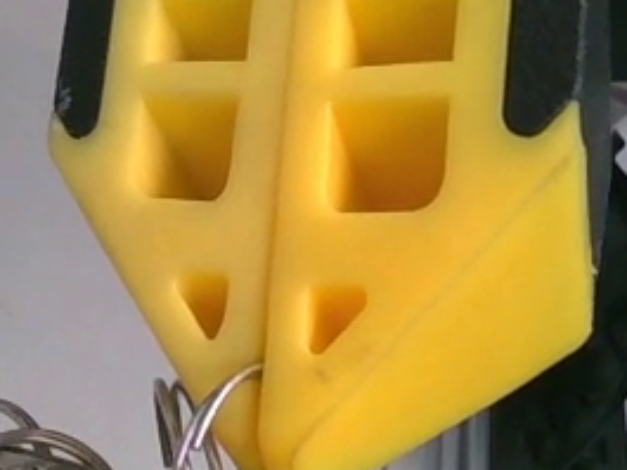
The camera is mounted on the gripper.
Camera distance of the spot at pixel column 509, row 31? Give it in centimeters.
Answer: 8.0 cm
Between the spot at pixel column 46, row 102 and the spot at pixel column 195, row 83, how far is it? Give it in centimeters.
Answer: 55.7 cm
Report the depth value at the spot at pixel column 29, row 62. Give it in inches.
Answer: 25.0 in
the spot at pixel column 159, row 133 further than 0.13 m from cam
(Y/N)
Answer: N
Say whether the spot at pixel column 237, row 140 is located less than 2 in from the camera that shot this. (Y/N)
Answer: N
